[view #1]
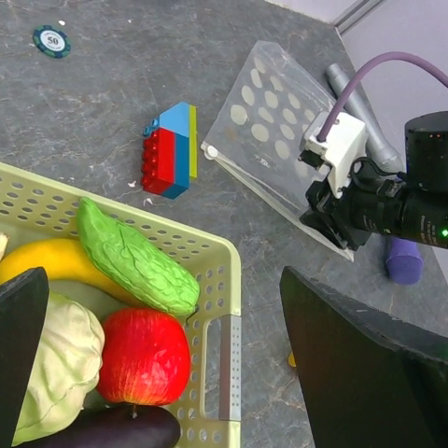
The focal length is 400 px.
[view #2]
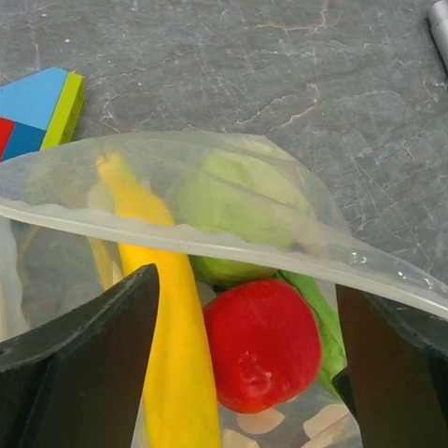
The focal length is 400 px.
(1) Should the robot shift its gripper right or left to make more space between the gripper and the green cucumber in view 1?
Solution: right
